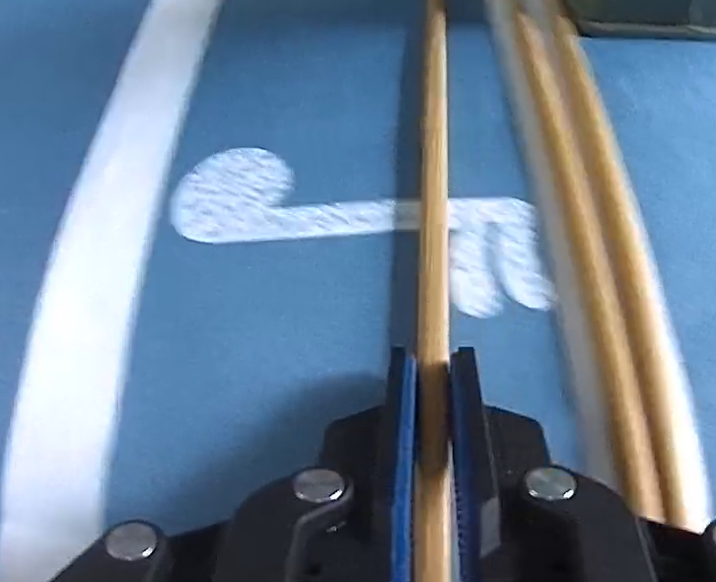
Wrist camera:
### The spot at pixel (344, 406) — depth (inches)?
around 5.2 inches

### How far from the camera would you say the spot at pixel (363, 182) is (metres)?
around 0.165 metres

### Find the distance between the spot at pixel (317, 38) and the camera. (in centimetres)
around 19.9 centimetres

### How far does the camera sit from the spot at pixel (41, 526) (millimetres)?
around 119 millimetres

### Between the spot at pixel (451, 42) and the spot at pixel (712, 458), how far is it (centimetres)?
around 15.6 centimetres

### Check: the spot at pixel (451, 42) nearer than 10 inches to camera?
yes

